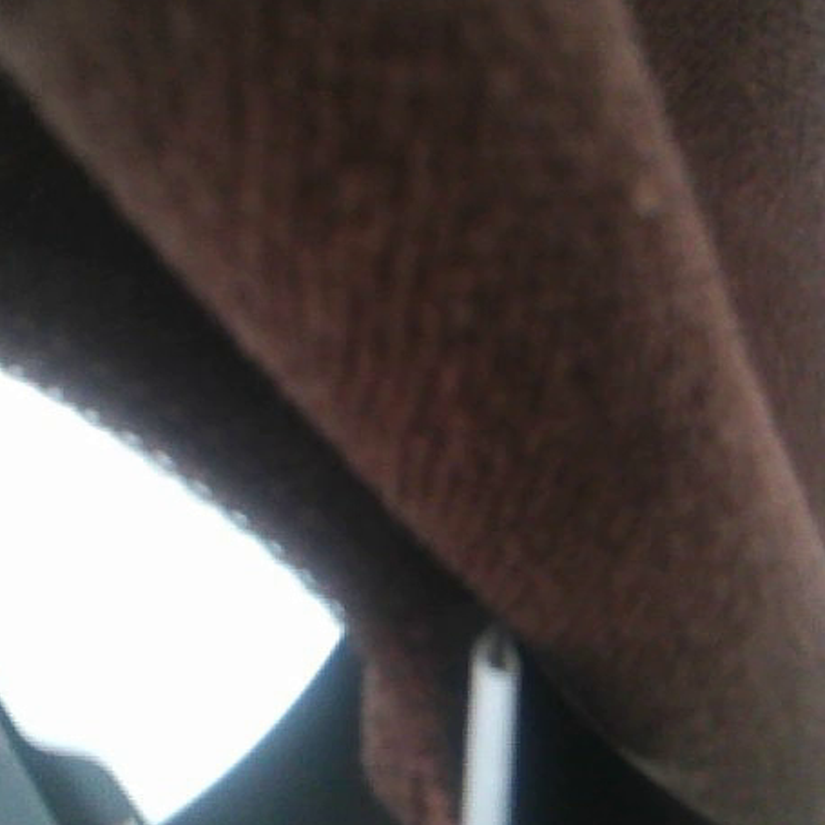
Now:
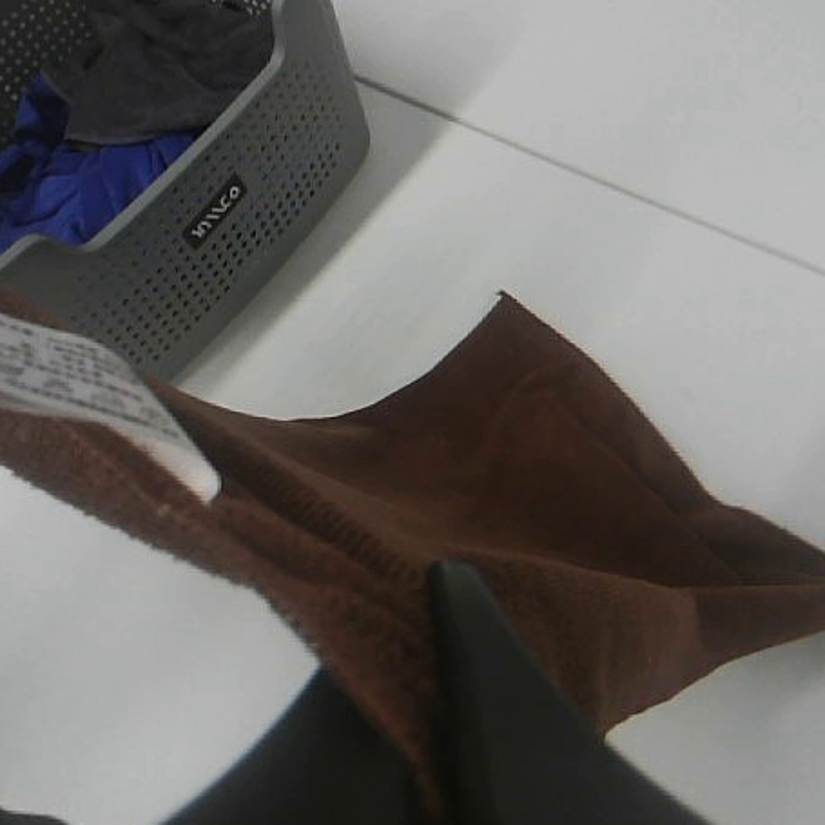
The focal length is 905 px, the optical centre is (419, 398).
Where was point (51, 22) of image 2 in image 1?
out of view
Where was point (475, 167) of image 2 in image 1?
out of view
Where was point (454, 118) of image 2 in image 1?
out of view
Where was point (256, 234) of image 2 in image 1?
out of view
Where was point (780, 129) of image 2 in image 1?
out of view
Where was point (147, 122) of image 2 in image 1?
out of view
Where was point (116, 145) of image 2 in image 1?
out of view
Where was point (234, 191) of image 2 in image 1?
out of view
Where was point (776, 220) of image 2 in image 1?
out of view
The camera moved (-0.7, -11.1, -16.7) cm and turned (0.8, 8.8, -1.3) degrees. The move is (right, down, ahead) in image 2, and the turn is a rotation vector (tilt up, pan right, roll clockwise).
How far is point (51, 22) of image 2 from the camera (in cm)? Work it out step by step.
Match in image 1: out of view, so can't triangulate
Estimated depth ≈ 76.6 cm
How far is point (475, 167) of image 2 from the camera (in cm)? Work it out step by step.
Match in image 1: out of view, so can't triangulate
Estimated depth ≈ 71.5 cm
